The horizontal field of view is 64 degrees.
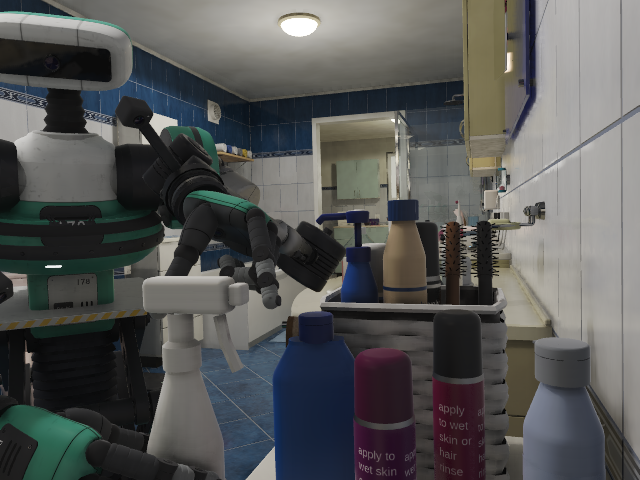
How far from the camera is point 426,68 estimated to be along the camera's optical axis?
186.01 inches

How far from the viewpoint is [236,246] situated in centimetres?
51.5

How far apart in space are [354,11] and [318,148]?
2.288m

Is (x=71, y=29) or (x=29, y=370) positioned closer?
(x=71, y=29)

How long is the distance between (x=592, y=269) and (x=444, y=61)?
430.2 centimetres

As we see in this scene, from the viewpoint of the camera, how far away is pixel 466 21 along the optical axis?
2037 millimetres

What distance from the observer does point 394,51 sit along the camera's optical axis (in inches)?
165.71

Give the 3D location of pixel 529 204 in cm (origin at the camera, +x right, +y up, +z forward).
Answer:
(53.9, 9.1, 132.4)

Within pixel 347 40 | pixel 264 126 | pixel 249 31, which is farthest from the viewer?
pixel 264 126

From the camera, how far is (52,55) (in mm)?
764

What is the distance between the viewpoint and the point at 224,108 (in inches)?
203.57

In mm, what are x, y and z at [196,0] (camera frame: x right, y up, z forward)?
(-750, 1455, 3128)

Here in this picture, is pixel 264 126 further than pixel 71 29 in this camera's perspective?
Yes

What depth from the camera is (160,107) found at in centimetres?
411.9

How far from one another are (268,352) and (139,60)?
2.406 m

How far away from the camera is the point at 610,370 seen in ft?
1.748

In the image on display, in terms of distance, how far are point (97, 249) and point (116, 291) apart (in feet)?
0.665

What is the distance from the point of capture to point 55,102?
0.841 m

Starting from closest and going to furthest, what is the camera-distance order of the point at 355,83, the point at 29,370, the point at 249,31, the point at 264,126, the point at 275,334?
the point at 29,370 → the point at 249,31 → the point at 275,334 → the point at 355,83 → the point at 264,126

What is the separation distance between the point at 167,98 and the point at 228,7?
1.221m

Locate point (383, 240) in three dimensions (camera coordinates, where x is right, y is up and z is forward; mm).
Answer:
(1023, -8, 8295)

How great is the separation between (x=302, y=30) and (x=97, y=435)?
3457 mm
